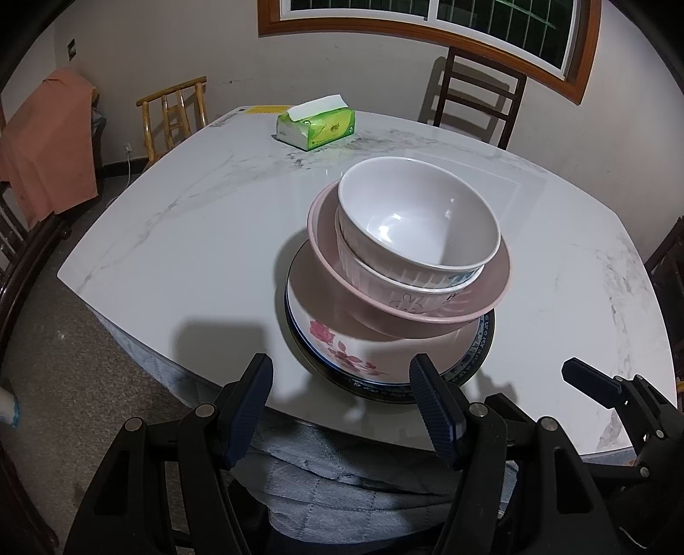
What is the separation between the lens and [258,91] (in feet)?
3.284

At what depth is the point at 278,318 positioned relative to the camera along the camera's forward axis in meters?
0.244

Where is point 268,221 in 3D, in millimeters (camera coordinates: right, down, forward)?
(-92, -88, 320)

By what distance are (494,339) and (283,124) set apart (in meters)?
0.493

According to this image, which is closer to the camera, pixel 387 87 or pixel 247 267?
pixel 247 267

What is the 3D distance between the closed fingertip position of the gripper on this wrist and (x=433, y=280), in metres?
0.066

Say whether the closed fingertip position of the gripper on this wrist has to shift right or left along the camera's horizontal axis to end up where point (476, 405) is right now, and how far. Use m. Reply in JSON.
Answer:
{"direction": "right", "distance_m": 0.046}

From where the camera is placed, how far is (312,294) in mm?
221

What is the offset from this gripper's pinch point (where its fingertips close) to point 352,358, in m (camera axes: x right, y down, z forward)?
(0.009, 0.018, 0.068)

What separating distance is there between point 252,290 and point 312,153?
303 millimetres

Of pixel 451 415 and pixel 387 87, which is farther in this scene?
pixel 387 87

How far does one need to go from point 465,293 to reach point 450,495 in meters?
0.194

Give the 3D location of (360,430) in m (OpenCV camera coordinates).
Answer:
(0.016, 0.113, 0.190)

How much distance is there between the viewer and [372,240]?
0.138m

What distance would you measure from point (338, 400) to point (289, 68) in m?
1.347

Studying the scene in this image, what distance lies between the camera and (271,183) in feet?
1.216

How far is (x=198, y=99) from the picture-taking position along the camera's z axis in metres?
0.932

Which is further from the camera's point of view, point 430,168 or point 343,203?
point 430,168

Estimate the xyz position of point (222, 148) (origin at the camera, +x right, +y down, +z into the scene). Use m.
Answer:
(-0.250, -0.300, 0.457)

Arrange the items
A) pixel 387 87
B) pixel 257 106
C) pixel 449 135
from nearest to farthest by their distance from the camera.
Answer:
pixel 449 135 → pixel 257 106 → pixel 387 87

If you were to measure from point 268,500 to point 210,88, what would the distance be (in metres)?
1.656

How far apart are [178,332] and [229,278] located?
8.1 cm

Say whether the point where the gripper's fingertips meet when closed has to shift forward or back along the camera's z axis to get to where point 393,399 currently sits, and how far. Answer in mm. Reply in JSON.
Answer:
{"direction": "forward", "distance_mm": 43}

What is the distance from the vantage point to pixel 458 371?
0.195 metres

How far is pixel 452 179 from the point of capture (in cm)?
18.7

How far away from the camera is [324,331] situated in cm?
21.1

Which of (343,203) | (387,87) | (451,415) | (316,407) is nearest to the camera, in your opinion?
(451,415)
